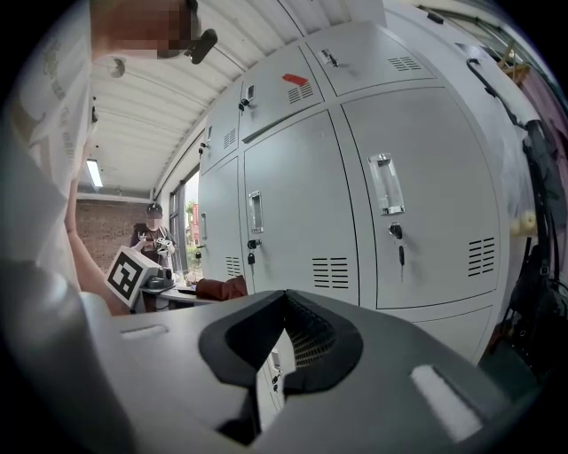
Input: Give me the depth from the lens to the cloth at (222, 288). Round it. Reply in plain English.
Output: From where the picture was taken, the cloth at (222, 288) is about 17 cm away.
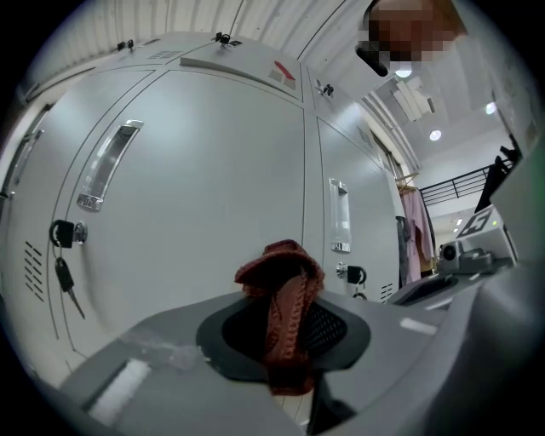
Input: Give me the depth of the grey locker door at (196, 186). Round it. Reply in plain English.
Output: From where the picture was taken, the grey locker door at (196, 186) is about 10 cm away.
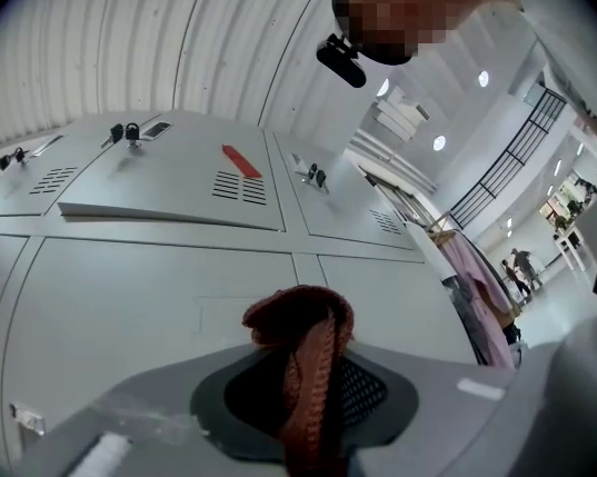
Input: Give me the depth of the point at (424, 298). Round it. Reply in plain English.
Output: From where the picture was taken, the point at (424, 298) is about 21 cm away.
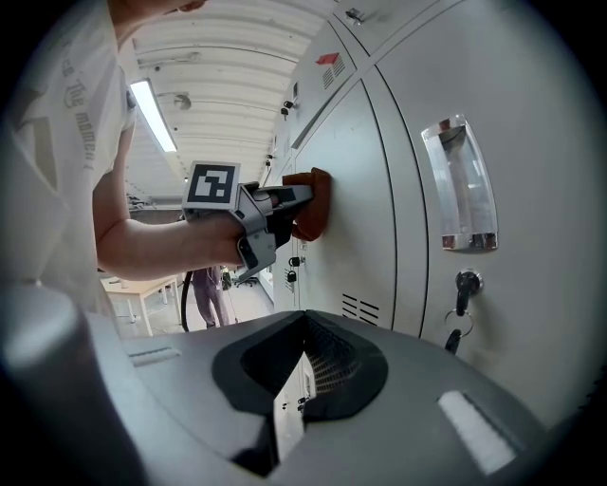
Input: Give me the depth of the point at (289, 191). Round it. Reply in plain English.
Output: From where the picture was taken, the point at (289, 191) is about 21 cm away.
